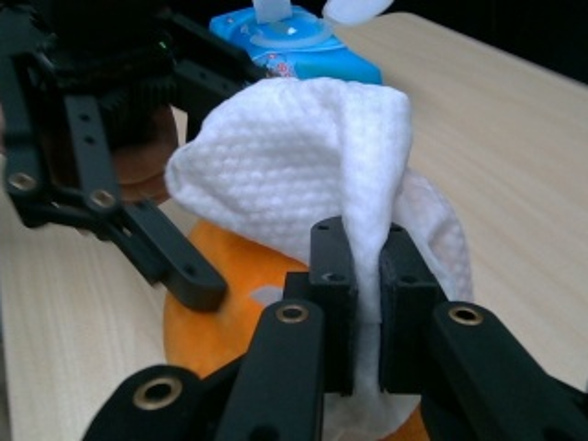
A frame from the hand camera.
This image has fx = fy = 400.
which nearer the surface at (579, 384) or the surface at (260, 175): surface at (260, 175)
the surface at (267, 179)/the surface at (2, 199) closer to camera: surface at (267, 179)
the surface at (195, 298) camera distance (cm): 11.4
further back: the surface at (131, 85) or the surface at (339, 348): surface at (131, 85)
